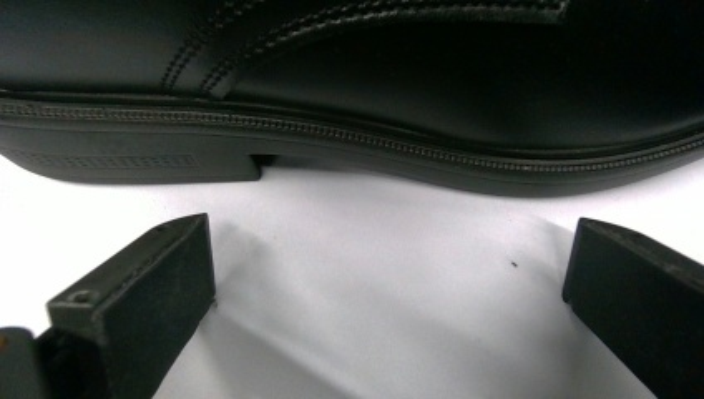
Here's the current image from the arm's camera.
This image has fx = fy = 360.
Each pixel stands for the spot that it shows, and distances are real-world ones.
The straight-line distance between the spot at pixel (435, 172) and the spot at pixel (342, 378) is 5.8 cm.
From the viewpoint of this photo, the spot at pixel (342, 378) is 9.0 cm away.
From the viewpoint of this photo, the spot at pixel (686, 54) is 7.0 cm away.
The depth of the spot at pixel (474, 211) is 10.8 cm.
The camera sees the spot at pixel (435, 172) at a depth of 9.5 cm.
